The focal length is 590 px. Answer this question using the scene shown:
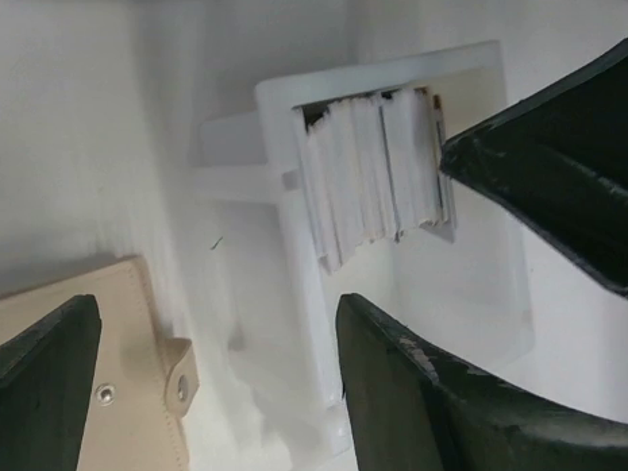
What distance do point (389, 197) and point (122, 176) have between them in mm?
112

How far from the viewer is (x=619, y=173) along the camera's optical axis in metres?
0.165

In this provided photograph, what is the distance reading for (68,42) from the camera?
226 mm

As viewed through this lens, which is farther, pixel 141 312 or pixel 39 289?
pixel 141 312

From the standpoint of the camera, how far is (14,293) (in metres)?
0.217

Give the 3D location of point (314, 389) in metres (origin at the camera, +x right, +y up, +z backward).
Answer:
(-0.001, -0.057, -0.218)

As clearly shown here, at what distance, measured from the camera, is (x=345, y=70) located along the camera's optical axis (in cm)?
21.5

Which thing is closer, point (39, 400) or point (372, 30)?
point (39, 400)

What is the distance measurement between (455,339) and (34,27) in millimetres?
249

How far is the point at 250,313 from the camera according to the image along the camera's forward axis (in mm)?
272

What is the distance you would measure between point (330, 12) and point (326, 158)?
0.407 feet

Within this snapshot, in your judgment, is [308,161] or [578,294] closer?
[308,161]

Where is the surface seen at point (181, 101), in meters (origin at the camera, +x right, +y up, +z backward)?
(-0.060, 0.060, -0.257)

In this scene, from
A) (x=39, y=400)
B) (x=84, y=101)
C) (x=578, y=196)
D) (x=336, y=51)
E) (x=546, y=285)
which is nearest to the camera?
(x=39, y=400)

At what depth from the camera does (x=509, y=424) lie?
0.073 metres

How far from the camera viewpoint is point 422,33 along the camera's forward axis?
337 millimetres

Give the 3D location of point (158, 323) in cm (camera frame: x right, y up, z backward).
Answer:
(-6.9, -3.9, -25.1)

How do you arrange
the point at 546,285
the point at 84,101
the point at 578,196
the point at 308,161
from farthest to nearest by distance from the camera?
the point at 546,285 → the point at 84,101 → the point at 308,161 → the point at 578,196

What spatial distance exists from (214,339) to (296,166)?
112 millimetres

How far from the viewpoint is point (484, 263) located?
0.287 metres

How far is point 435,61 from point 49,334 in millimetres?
187

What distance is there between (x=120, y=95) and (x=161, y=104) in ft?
0.062

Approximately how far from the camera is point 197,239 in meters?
0.267
